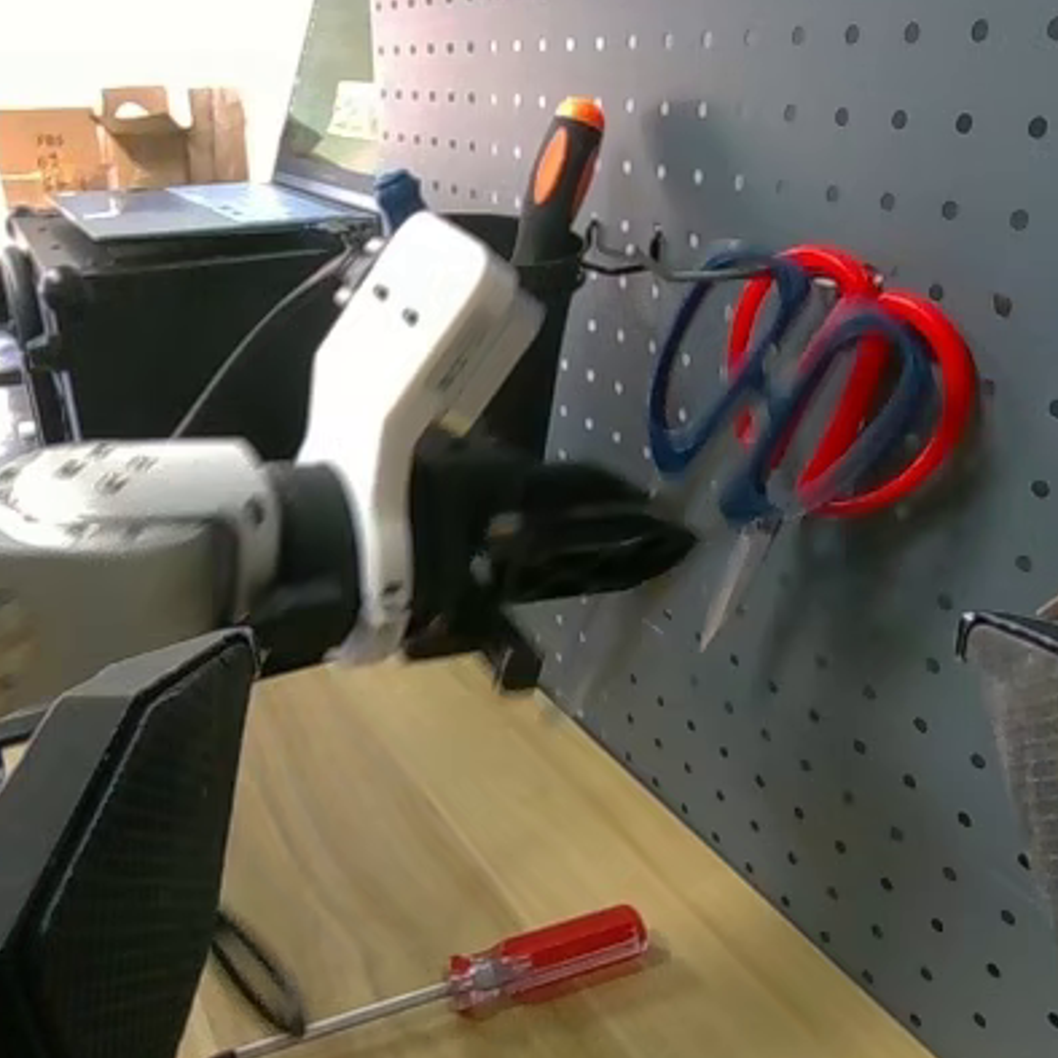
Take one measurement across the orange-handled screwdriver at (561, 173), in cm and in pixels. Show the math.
Real size ≈ 6.6 cm
Edges: (532, 263), (586, 100)
Size in the image = √((586 - 532)² + (263 - 100)²) = 172 px
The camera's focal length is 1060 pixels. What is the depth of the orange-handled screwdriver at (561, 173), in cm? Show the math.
Distance from the camera = focal length × real size / size in the image = 1060 × 6.6 / 172 = 40.7 cm
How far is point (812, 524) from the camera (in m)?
0.372
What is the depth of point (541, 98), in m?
0.470
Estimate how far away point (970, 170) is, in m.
0.289
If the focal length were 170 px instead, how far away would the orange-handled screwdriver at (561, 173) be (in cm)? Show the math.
Distance from the camera = focal length × real size / size in the image = 170 × 6.6 / 172 = 6.5 cm
